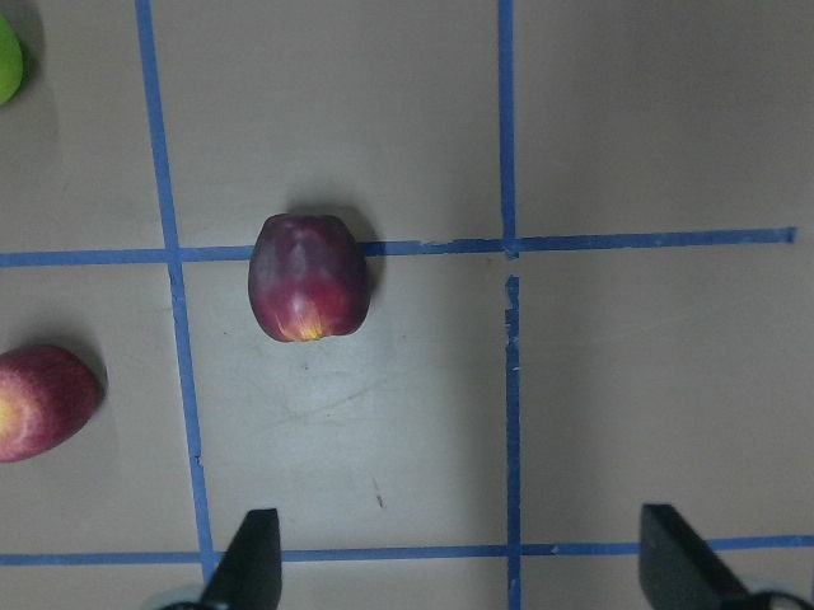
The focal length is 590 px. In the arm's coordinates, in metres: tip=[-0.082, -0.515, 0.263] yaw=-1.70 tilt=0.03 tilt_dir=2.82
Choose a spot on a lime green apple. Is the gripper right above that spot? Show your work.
Lime green apple: at (9, 45)
Where the gripper would land: (432, 332)
Error right in the picture ≈ -0.265 m
Error up in the picture ≈ 0.195 m
Picture right, in the arm's axes = (cos(yaw), sin(yaw)) = (cos(-1.70), sin(-1.70)) = (-0.129, -0.992)
Picture up, in the arm's axes = (-sin(yaw), cos(yaw)) = (0.992, -0.129)
Move = error right * picture right + error up * picture up = -0.265 * (-0.129, -0.992) + 0.195 * (0.992, -0.129) = (0.228, 0.238) m
Goal = tip + move = (-0.082, -0.515) + (0.228, 0.238) = (0.146, -0.277) m
Distance to move = sqrt(0.228^2 + 0.238^2) = 0.330 m
Lined up (within 0.02 m)? 0.330 >= 0.02, so no
